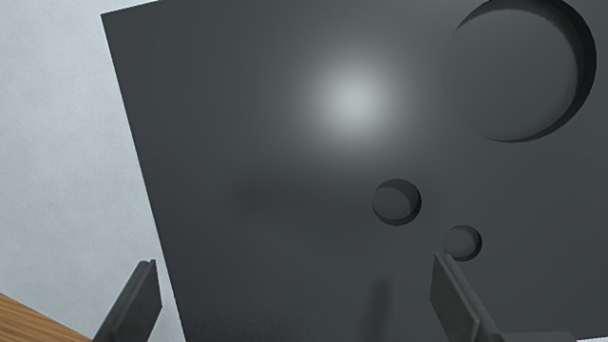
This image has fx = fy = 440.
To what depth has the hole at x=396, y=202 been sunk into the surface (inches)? 0.3 inches.
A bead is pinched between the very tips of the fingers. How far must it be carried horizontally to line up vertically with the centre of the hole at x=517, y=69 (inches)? 3.4 inches.
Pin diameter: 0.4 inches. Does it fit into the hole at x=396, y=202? Yes.
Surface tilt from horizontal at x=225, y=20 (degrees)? 0 degrees.
